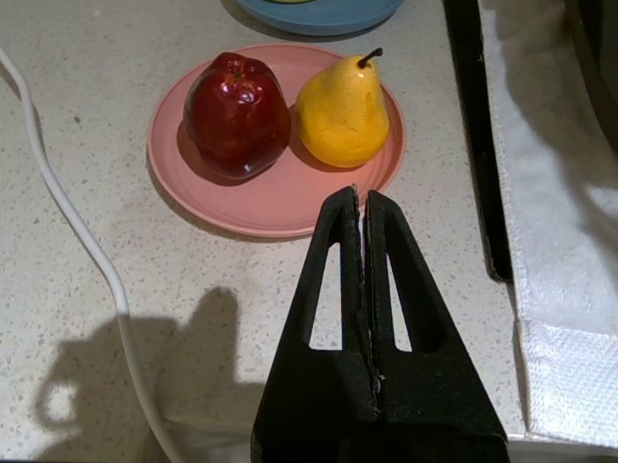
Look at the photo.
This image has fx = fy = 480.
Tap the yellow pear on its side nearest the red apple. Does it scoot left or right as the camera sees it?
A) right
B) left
A
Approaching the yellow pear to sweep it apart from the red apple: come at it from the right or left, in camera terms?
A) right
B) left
B
